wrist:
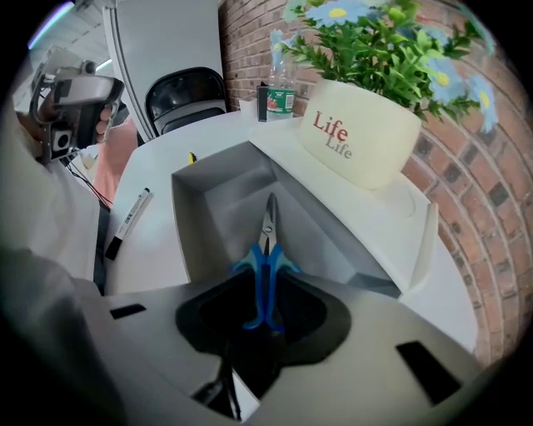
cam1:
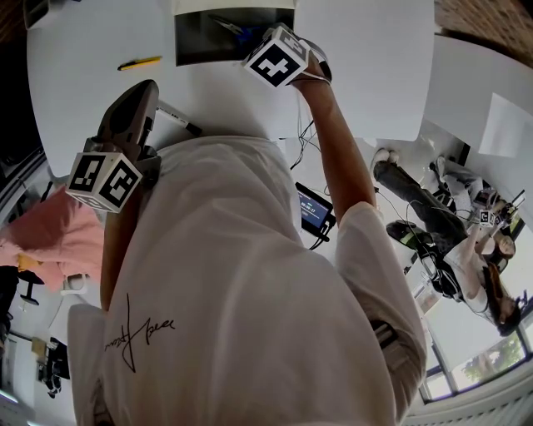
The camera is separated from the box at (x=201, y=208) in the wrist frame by 168 mm.
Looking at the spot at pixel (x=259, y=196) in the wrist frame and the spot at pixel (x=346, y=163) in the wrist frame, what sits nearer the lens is the spot at pixel (x=346, y=163) in the wrist frame.
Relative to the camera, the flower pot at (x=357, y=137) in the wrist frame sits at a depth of 78 mm.
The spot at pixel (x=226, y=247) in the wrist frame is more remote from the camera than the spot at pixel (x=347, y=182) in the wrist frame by 36 mm.
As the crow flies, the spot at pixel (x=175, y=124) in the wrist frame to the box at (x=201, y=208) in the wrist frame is 729 mm.
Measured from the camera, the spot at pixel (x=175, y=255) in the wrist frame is 136 mm away.
